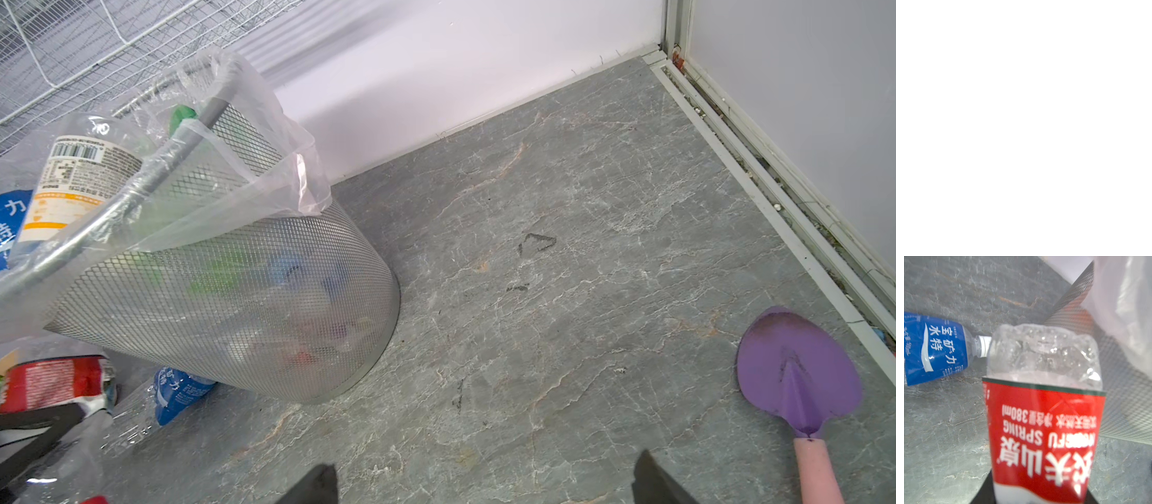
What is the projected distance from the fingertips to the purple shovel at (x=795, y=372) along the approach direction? 5.7 inches.
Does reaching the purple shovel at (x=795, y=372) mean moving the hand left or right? Right.
